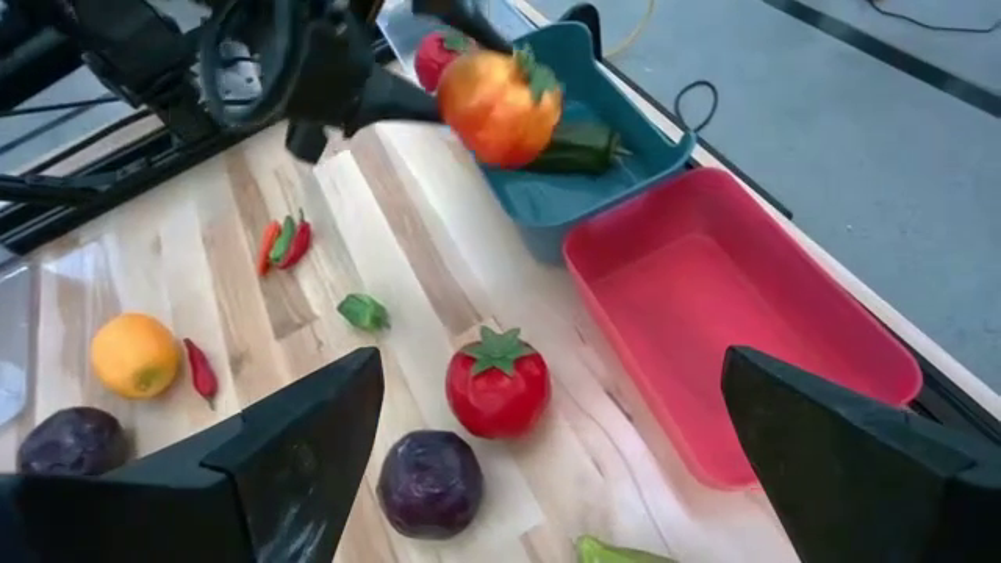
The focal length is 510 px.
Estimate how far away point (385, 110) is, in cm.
31.7
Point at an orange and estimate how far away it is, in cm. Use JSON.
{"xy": [133, 352], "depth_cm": 39.7}
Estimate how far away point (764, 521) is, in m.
0.294
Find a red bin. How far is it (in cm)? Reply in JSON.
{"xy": [735, 319], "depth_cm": 36.0}
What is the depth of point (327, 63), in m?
0.230
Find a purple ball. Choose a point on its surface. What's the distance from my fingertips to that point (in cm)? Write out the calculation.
Where the fingertips would meet: at (558, 371), depth ≈ 10.9 cm
Purple ball: at (430, 480), depth ≈ 29.3 cm
Ahead = object depth - fingertip depth = 29.3 - 10.9 = 18.4 cm
Right of the fingertips ≈ -5.5 cm
Down from the fingertips ≈ 9.5 cm
Total distance = √(ahead² + right² + down²) = √(18.4² + (-5.5)² + 9.5²) = 21.4 cm
